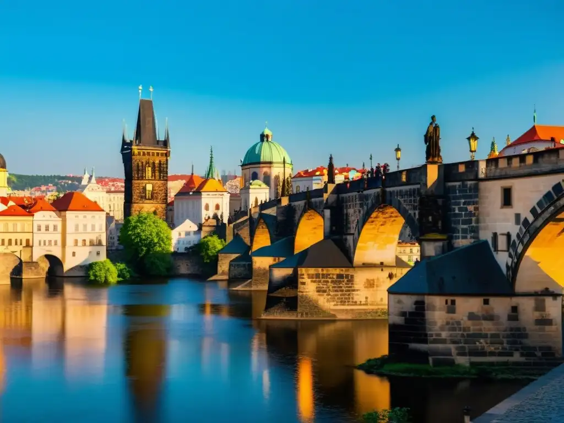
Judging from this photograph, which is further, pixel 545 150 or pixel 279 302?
pixel 279 302

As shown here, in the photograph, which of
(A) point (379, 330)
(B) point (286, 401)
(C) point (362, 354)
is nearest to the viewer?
(B) point (286, 401)

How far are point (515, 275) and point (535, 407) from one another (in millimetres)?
9964

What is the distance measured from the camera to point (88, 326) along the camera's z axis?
5212 cm

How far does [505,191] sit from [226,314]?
29642mm

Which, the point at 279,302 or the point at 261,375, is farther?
the point at 279,302

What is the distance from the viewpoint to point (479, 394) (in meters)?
29.0

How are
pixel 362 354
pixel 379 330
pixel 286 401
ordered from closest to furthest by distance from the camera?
1. pixel 286 401
2. pixel 362 354
3. pixel 379 330

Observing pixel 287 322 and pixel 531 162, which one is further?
pixel 287 322

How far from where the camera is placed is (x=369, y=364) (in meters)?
35.4

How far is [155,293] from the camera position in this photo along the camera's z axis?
256 ft

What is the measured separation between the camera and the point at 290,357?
127 feet

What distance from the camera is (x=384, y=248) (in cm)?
5172

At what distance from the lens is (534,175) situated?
32.0 metres

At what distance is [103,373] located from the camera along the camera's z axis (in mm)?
35406

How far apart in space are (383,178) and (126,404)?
68.7ft

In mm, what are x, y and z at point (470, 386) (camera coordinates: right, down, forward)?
(7048, 6534, 30250)

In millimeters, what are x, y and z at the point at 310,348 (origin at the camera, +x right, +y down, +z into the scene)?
(1434, 6948, 40938)

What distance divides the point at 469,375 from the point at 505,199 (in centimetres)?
752

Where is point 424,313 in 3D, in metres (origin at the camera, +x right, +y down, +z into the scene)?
(5.84, 4.15, 33.09)

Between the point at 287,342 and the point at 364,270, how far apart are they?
34.2 ft

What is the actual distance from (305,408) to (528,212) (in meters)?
12.0

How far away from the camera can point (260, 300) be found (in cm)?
7044
